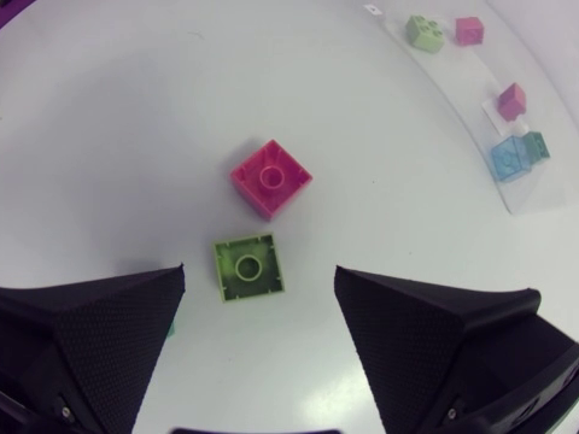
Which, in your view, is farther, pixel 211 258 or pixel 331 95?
pixel 331 95

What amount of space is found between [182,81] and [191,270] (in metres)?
0.136

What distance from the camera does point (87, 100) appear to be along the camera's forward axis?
161 millimetres

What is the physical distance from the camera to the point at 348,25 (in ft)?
0.690

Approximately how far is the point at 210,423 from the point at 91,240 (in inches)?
5.51

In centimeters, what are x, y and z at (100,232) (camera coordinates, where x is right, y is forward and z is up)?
(-11.9, 14.5, -1.1)

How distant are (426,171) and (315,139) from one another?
0.088 metres

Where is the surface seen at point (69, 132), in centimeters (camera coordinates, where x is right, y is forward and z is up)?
(-16.8, 15.4, 6.4)

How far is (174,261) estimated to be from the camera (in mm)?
149

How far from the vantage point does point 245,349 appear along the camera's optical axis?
14.5cm

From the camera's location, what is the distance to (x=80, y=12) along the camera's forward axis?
7.13 inches

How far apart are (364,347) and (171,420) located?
0.443 feet

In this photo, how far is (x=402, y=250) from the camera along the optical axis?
0.557 ft

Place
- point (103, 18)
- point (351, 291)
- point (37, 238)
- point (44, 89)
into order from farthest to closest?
point (103, 18), point (44, 89), point (37, 238), point (351, 291)

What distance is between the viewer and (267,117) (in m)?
0.176

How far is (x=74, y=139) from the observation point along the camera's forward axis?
6.03 inches

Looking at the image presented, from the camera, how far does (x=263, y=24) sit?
0.646 feet

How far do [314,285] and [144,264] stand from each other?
102mm

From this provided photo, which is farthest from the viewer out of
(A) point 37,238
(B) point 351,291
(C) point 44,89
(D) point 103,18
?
(D) point 103,18

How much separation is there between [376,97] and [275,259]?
0.149m

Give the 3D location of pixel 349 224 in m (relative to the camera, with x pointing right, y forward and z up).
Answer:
(0.037, 0.168, -0.005)

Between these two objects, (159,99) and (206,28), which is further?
(206,28)

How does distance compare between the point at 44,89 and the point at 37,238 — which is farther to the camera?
the point at 44,89
